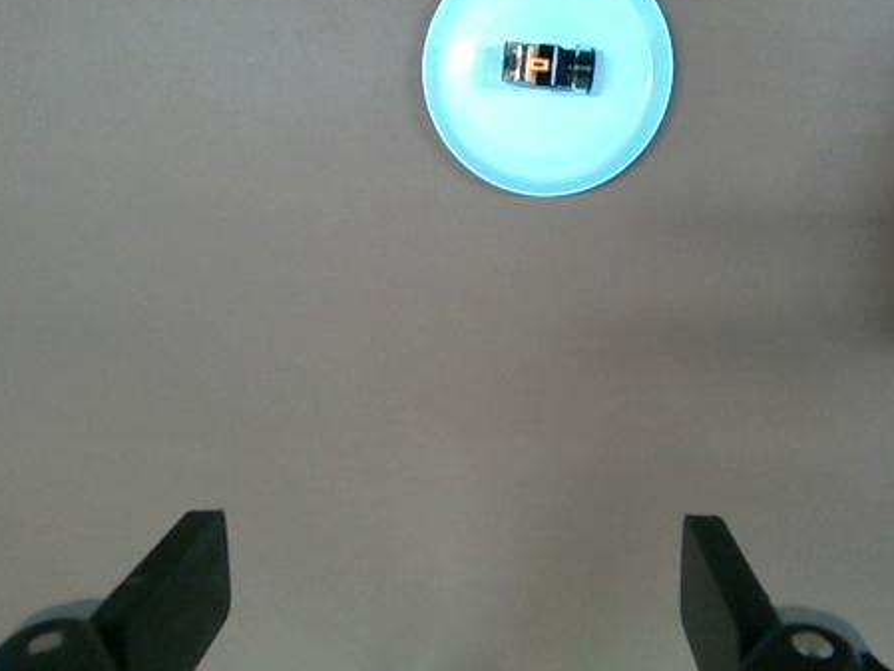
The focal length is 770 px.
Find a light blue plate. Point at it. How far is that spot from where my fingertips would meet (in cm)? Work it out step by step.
Where the fingertips would meet: pixel (455, 557), depth ≈ 16.4 cm
Light blue plate: pixel (534, 142), depth ≈ 59.5 cm
Forward = object depth - fingertip depth = 59.5 - 16.4 = 43.1 cm
Right of the fingertips ≈ 3.4 cm
Down from the fingertips ≈ -15.7 cm
Straight-line distance = sqrt(forward^2 + right^2 + down^2) = sqrt(43.1^2 + 3.4^2 + (-15.7)^2) = 46.0 cm
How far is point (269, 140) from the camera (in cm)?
61.0
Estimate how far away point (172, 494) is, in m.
0.67
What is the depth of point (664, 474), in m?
0.65
